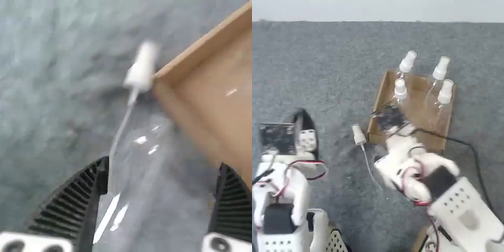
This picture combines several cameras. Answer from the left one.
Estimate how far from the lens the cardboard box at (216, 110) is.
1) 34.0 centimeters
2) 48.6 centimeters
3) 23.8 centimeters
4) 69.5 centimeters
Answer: 3) 23.8 centimeters
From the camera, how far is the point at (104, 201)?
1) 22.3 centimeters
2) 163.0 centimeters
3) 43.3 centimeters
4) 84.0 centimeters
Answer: 1) 22.3 centimeters
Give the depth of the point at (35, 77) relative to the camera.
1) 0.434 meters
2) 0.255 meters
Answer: 2) 0.255 meters
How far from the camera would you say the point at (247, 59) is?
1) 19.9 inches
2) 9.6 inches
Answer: 2) 9.6 inches
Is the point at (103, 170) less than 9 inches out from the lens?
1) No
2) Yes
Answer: 2) Yes
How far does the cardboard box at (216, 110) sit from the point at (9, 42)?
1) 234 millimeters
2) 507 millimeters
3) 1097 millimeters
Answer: 1) 234 millimeters
